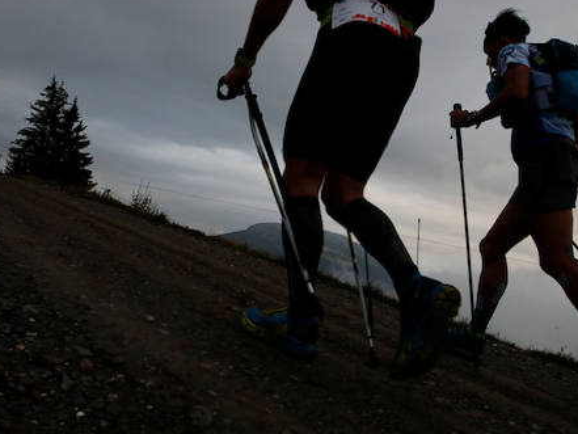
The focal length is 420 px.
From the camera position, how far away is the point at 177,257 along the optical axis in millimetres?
4907

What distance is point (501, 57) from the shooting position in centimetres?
313

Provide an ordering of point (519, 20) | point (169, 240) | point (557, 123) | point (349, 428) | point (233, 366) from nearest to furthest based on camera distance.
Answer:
1. point (349, 428)
2. point (233, 366)
3. point (557, 123)
4. point (519, 20)
5. point (169, 240)

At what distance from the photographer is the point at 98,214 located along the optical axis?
7419mm

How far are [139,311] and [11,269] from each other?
1.05m

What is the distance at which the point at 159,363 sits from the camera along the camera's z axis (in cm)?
228

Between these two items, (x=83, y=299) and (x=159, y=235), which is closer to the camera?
(x=83, y=299)

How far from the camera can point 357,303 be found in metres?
5.08

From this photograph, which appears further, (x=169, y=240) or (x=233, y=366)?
(x=169, y=240)

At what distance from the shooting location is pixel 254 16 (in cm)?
245

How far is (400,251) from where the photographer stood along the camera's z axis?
2.38 meters

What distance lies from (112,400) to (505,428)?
1999mm

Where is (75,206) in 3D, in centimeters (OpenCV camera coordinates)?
(-365, -22, 780)

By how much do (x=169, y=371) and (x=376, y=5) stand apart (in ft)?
7.68

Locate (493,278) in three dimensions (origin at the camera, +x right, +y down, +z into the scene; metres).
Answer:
(1.79, 0.53, 3.45)

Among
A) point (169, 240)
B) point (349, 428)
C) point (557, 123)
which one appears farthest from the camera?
point (169, 240)

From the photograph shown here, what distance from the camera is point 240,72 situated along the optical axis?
2.70 metres

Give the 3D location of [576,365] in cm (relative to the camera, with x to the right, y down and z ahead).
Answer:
(297, 152, 403)

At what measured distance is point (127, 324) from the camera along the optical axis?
271cm

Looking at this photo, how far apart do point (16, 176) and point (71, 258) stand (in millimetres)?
10120

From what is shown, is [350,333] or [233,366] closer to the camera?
[233,366]

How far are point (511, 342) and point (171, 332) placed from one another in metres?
3.95

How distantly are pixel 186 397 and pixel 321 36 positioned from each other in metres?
2.09
